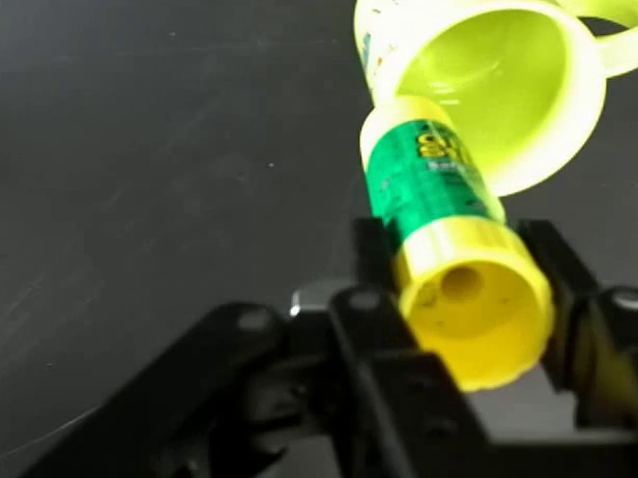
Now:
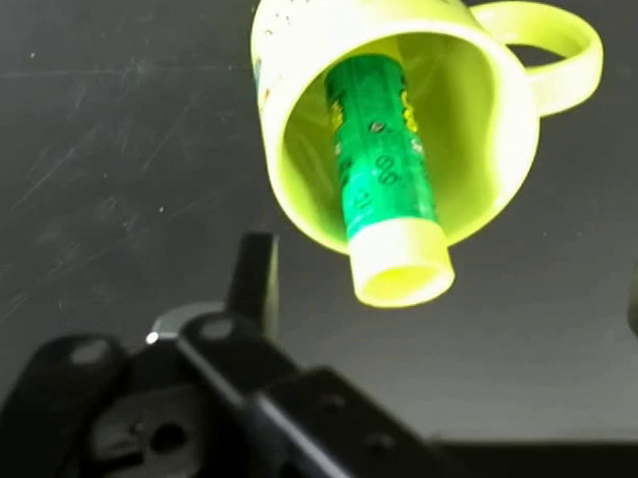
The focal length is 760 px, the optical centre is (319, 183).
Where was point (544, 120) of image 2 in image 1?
[610, 80]
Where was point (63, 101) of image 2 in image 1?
[194, 73]
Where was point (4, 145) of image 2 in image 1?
[144, 110]
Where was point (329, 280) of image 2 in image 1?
hidden
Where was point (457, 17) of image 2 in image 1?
out of view
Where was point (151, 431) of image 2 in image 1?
on the gripper
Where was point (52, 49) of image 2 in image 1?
[187, 28]
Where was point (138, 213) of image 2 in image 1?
[252, 168]
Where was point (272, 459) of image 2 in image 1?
on the gripper
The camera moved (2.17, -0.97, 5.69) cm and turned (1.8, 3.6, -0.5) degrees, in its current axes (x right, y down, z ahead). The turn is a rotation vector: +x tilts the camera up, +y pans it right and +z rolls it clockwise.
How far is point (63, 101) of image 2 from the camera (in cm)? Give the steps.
In image 1: (194, 73)
Lens distortion: small
Corrected for the turn = (194, 73) rotated by (-1.8, -3.6, 0.5) degrees = (146, 95)
Disparity in x = 146 - 63 = 83 px
Pixels from centre = 146 - 319 = -173 px
Depth = (focal length × move right - pixels from centre × move ahead) / disparity = (760 × 2.17 - (-173) × 5.69) / 83 = (1649.2 - (-984.37)) / 83 = 2633.57 / 83 = 31.7 cm
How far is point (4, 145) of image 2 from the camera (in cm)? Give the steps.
In image 1: (144, 110)
Lens distortion: small
Corrected for the turn = (144, 110) rotated by (-1.8, -3.6, 0.5) degrees = (94, 131)
Disparity in x = 94 - 4 = 90 px
Pixels from centre = 94 - 319 = -225 px
Depth = (focal length × move right - pixels from centre × move ahead) / disparity = (760 × 2.17 - (-225) × 5.69) / 90 = (1649.2 - (-1280.25)) / 90 = 2929.45 / 90 = 32.5 cm
